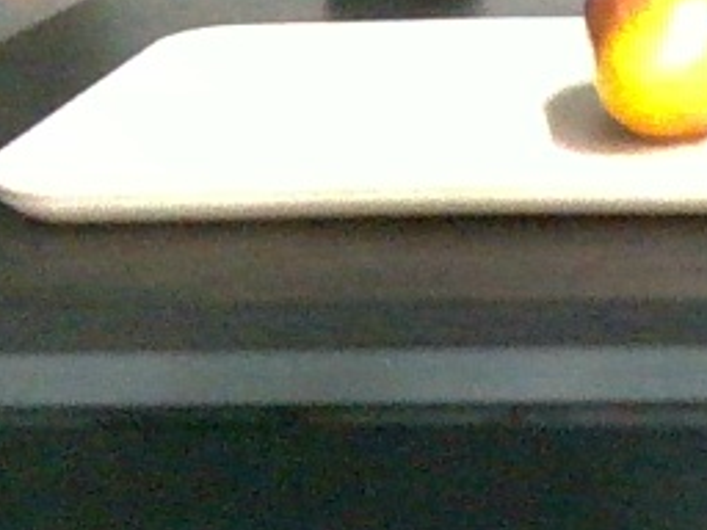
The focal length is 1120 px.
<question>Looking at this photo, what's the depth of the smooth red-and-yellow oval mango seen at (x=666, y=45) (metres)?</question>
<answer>approximately 0.388 metres</answer>
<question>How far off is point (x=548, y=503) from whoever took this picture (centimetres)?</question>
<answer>approximately 32.7 centimetres</answer>
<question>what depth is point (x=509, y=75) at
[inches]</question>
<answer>approximately 19.8 inches</answer>
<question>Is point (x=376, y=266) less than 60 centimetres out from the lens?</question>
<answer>yes</answer>
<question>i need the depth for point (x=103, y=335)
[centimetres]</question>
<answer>approximately 34.1 centimetres</answer>
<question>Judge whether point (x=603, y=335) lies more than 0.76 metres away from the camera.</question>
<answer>no</answer>
